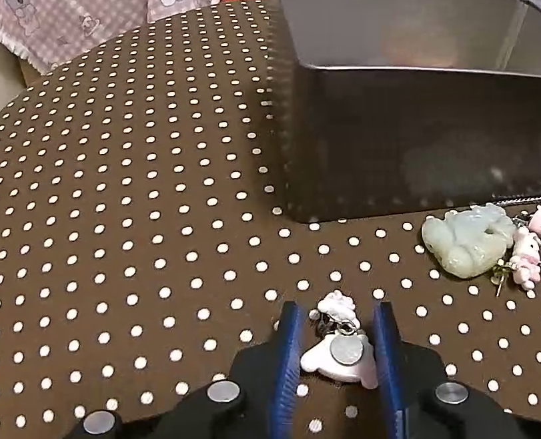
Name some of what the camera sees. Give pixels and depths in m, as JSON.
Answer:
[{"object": "box", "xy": [443, 148], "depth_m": 0.134}, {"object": "polka-dot table", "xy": [69, 235], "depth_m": 0.152}, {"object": "pale jade pendant", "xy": [469, 242], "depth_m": 0.141}, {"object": "white cartoon charm", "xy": [339, 358], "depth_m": 0.116}, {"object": "pink charm", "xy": [526, 255], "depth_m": 0.136}]

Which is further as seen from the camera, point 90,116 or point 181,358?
point 90,116

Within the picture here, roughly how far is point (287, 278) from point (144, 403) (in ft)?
0.21

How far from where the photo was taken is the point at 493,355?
119mm

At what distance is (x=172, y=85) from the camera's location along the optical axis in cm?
21.6

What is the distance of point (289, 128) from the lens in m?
0.14

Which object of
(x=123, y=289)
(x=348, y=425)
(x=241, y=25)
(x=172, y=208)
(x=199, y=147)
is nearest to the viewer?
(x=348, y=425)

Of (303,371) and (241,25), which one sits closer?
(303,371)

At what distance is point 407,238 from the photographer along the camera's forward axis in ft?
0.50

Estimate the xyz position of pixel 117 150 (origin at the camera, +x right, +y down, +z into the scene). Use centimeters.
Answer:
(-7.2, -3.2, 18.3)

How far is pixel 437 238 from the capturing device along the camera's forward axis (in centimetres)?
14.4

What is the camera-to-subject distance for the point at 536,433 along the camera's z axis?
0.06 metres

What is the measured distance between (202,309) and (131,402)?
0.04 m

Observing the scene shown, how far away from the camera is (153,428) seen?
7.6 cm

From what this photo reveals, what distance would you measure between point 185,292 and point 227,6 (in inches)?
9.50

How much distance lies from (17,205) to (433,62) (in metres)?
0.23

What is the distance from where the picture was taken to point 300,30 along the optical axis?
185 millimetres

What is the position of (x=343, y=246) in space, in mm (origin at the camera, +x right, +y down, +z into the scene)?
(27, 10, 150)
